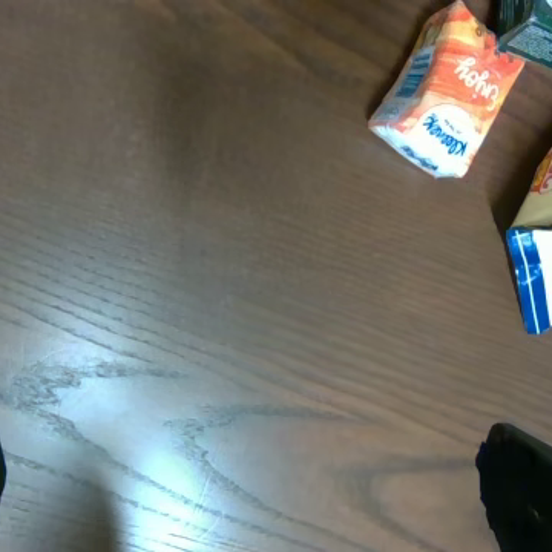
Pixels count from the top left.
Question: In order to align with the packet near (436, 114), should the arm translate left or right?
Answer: right

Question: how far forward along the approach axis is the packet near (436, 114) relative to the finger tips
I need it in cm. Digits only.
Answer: 18.4

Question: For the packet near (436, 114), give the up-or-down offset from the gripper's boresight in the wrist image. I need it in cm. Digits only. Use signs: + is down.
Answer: -3.7

